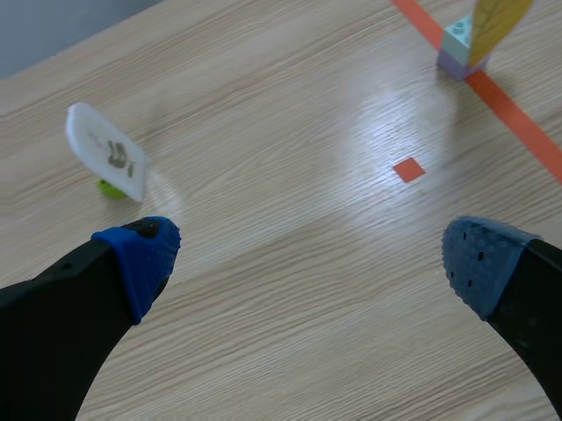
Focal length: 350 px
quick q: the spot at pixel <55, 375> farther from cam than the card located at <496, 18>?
Nope
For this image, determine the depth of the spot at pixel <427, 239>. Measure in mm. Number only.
277
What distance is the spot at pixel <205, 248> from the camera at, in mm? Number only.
320
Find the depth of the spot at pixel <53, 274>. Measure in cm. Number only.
7.1
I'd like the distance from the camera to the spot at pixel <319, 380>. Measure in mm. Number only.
259
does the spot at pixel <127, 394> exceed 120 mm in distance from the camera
Yep
